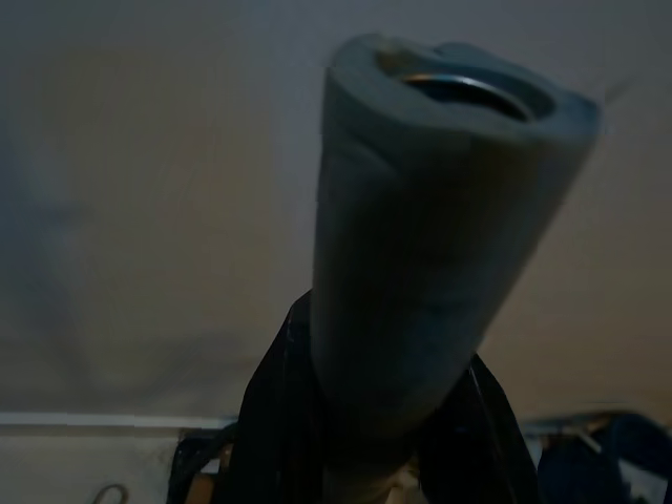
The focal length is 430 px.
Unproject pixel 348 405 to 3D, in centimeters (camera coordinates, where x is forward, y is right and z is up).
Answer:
(6.6, 0.1, -2.4)

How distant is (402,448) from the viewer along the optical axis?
7.2 centimetres

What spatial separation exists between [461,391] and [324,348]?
2.2 cm

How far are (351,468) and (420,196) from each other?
0.05m

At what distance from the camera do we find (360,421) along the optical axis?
6.6 centimetres

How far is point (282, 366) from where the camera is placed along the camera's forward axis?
69 mm

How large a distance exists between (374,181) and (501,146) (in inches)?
0.67

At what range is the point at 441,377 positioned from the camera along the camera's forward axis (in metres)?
0.06

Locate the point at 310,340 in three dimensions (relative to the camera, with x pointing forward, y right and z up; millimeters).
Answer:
(71, -5, -15)

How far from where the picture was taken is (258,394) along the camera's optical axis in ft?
0.23

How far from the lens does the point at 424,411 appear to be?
65 millimetres

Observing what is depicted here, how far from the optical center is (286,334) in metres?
0.08

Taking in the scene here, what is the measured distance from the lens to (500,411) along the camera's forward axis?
6.8 cm

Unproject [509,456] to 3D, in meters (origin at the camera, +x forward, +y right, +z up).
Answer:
(0.061, 0.025, -0.030)

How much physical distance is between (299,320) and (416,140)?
0.128 feet

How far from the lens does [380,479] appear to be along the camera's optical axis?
7.7cm
